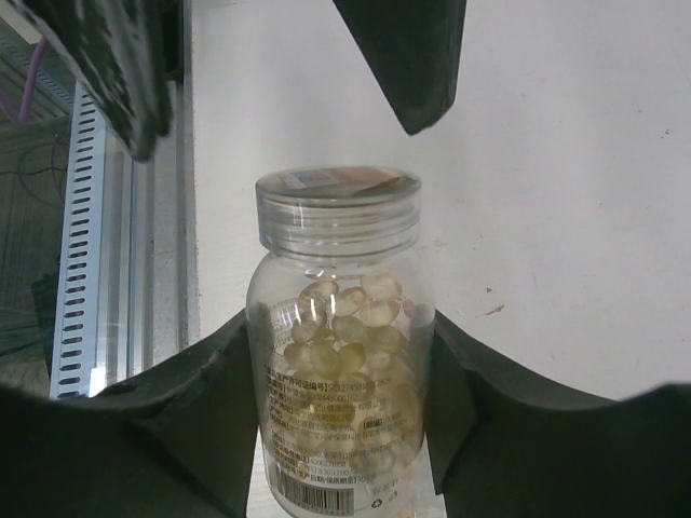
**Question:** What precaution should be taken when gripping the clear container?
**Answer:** Grip gently and keep upright.

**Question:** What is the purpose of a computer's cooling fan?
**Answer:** A cooling fan moves air to carry heat away from the computer's components.

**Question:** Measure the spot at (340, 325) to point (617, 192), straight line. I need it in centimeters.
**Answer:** 33.9 centimeters.

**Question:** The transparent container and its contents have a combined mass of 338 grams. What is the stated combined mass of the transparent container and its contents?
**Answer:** 338 grams

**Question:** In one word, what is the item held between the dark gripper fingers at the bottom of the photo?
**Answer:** Bottle

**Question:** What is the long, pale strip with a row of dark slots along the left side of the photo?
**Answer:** It appears to be a slotted metal or plastic rail.

